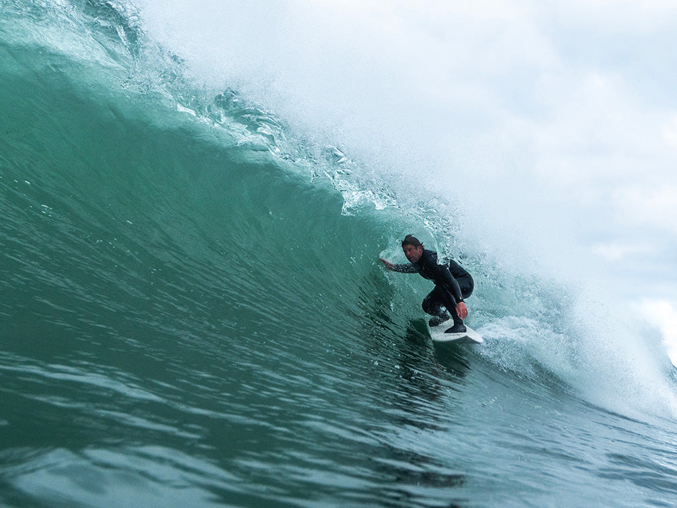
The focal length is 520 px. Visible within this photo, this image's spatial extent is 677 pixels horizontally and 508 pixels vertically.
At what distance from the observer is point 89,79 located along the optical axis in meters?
10.0

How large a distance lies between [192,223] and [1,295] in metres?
3.86

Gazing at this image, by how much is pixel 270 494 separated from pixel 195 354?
6.05 feet

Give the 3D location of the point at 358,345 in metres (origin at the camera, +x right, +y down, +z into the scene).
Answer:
(0.22, 1.01, 5.76)

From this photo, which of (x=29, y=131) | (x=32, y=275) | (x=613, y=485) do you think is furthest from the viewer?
(x=29, y=131)

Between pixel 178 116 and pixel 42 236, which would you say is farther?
pixel 178 116

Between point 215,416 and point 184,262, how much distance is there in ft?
11.6

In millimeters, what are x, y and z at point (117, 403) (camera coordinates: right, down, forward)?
(-1131, 764, 2623)

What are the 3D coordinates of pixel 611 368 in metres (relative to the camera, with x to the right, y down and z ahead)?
(5.05, 2.11, 9.85)

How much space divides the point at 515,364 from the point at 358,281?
2768 mm

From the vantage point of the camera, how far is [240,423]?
2.79 metres

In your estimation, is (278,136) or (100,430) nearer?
(100,430)

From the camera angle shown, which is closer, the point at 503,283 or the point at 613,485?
the point at 613,485

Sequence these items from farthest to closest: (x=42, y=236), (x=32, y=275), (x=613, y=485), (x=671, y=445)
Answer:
(x=671, y=445) > (x=42, y=236) > (x=32, y=275) > (x=613, y=485)

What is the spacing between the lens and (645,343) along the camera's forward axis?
1265cm

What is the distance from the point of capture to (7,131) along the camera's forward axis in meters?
7.49

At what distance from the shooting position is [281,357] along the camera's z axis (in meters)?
4.37

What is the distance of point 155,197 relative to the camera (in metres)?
7.76

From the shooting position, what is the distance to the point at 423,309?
8.59m

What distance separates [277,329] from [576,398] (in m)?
4.79

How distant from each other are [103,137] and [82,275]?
16.7 ft

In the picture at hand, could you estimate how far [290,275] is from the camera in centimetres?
740

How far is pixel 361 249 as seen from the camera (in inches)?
398
